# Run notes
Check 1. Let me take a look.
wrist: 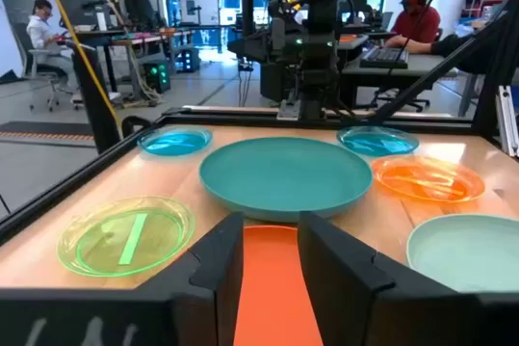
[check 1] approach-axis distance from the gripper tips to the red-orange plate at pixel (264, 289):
6.0 inches
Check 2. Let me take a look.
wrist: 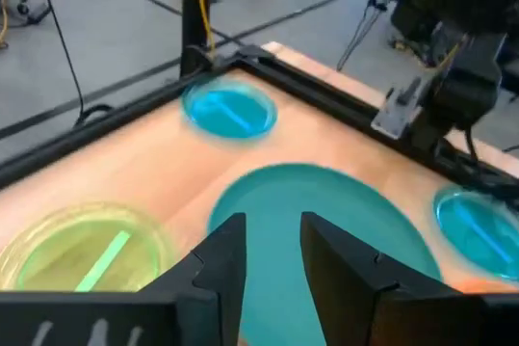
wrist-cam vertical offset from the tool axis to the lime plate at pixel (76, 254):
down: 4.8 inches
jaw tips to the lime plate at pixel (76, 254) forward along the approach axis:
6.5 inches
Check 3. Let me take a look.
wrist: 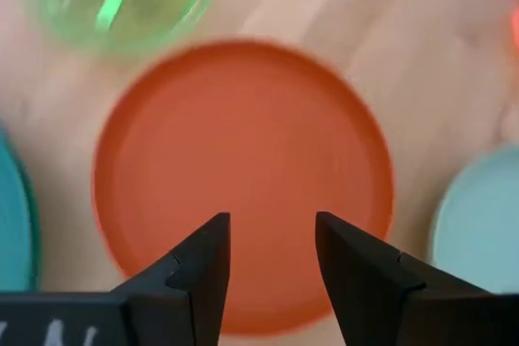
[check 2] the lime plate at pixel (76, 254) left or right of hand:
left
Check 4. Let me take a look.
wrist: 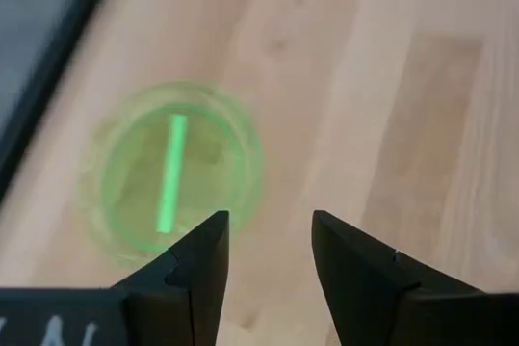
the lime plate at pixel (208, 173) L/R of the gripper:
left
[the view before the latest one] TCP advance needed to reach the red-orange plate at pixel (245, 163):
5.0 inches
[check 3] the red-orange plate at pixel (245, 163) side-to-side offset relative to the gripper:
left: 0.3 inches
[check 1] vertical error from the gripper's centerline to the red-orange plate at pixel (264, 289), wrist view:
down: 6.0 inches
